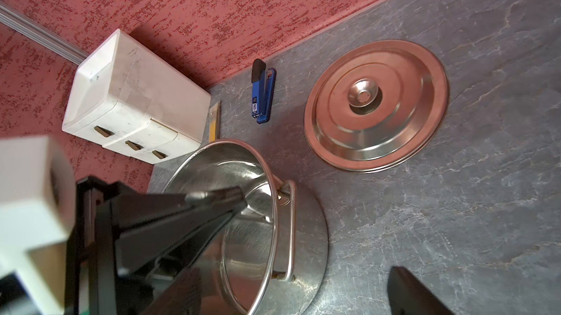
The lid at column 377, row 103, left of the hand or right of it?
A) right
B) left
A)
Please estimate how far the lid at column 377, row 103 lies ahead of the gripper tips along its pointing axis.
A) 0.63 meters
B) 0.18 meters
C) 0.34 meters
C)
